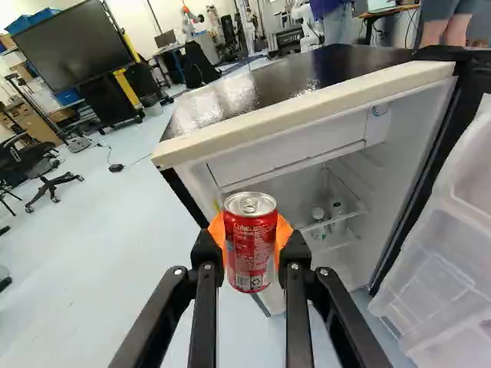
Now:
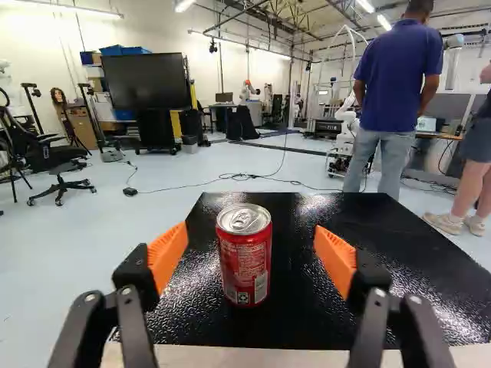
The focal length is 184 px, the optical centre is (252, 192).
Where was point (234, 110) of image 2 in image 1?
[183, 51]
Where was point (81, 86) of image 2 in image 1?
[9, 78]
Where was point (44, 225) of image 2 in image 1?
[54, 221]
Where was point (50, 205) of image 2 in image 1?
[48, 205]
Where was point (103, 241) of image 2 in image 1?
[115, 211]
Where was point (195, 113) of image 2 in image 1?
[141, 67]
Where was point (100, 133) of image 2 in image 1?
[54, 126]
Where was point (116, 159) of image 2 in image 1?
[85, 146]
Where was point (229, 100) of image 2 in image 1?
[173, 41]
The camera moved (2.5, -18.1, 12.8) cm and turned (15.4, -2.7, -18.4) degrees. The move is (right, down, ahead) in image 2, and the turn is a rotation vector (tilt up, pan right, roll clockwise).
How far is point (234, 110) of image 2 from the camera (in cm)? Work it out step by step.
Same point in image 1: (183, 51)
Lens distortion: small
Corrected for the turn = (183, 51) rotated by (-15.4, 2.7, 18.4) degrees = (235, 108)
Parallax in y = 108 - 110 = -2 px, too small to triangulate
Depth ≈ 645.3 cm
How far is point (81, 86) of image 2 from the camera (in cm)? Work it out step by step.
Same point in image 1: (9, 78)
Lens distortion: too large to triangulate
Depth ≈ 289.4 cm
